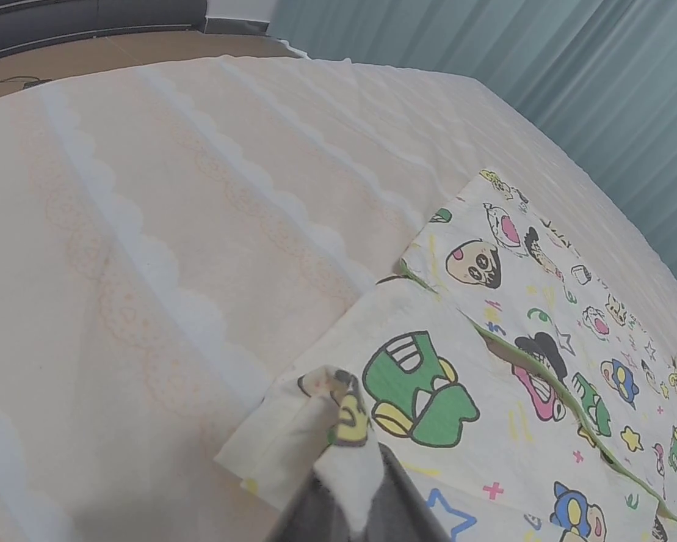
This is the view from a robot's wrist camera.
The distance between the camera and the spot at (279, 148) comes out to 202 millimetres.
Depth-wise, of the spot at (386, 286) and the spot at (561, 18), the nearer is the spot at (386, 286).
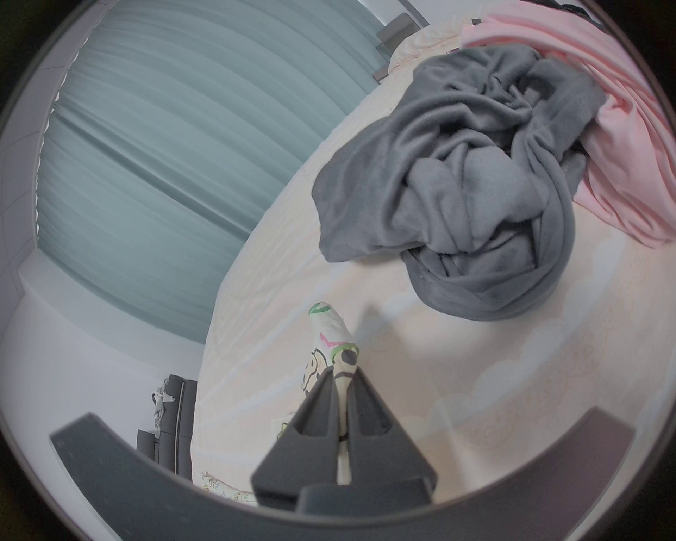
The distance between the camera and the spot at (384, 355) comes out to 113 millimetres.
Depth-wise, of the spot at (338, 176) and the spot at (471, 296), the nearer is the spot at (471, 296).
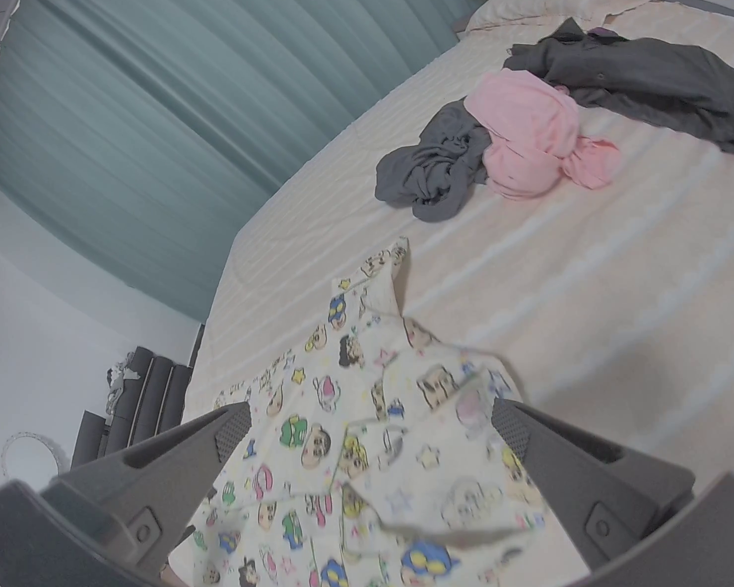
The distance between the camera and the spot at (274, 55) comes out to 934 millimetres.
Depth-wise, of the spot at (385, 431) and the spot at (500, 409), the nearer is the spot at (500, 409).
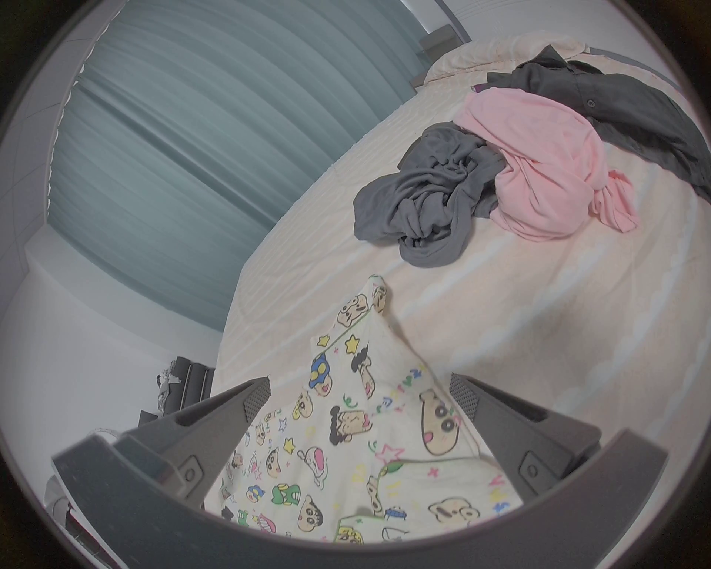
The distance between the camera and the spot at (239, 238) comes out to 1365 millimetres.
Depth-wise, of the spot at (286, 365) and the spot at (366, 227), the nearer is the spot at (366, 227).
